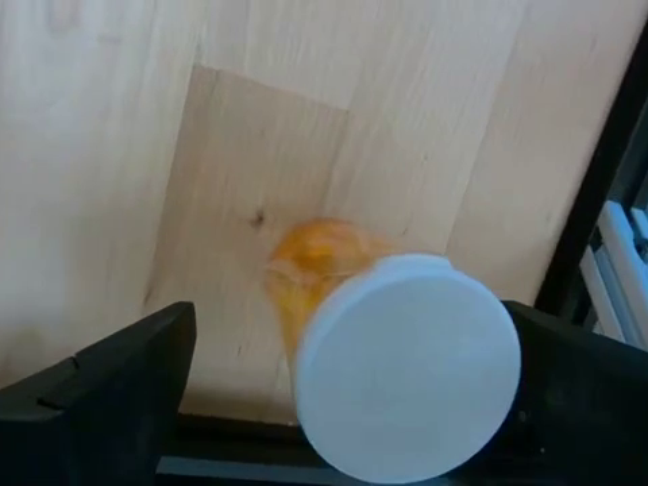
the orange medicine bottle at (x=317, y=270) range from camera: 12.1 cm
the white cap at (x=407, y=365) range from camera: 8.4 cm
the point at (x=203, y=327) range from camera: 14.1 cm
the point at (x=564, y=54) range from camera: 15.1 cm
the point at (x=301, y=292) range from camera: 12.2 cm
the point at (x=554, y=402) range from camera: 8.1 cm
